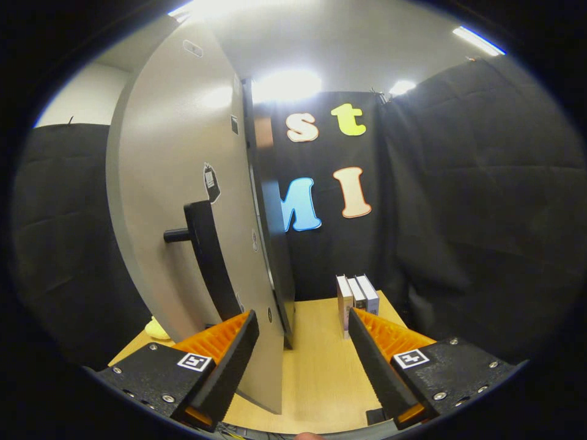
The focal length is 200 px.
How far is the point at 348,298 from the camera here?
490mm

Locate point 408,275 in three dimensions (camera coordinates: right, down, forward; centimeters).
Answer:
(59.8, 32.7, 88.3)

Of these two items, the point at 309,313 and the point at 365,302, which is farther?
the point at 309,313

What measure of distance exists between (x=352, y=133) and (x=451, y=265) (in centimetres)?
90.5

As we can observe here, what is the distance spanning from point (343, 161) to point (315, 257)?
0.597 metres

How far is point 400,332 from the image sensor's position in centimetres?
9.0

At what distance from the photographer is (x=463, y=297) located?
56.0 cm

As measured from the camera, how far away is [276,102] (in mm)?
988

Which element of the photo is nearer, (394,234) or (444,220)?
(444,220)

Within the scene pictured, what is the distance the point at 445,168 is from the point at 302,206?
0.720 meters

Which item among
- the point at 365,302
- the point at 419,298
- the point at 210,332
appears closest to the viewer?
the point at 210,332

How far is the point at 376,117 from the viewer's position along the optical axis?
3.117ft

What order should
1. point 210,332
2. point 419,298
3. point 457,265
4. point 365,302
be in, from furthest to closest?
point 419,298 > point 457,265 > point 365,302 > point 210,332

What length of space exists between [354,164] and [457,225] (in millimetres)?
612

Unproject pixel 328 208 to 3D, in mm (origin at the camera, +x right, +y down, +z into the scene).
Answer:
(173, -66, 998)

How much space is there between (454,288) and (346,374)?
0.620m

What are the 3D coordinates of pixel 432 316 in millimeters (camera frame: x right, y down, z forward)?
(671, 533, 690)

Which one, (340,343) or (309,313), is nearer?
(340,343)

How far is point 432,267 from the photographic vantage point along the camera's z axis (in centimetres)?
73.8

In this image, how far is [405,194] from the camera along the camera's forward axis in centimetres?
88.2

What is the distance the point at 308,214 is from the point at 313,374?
31.92 inches

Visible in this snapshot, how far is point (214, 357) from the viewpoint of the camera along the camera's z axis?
0.075 meters

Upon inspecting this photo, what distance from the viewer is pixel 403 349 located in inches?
2.83
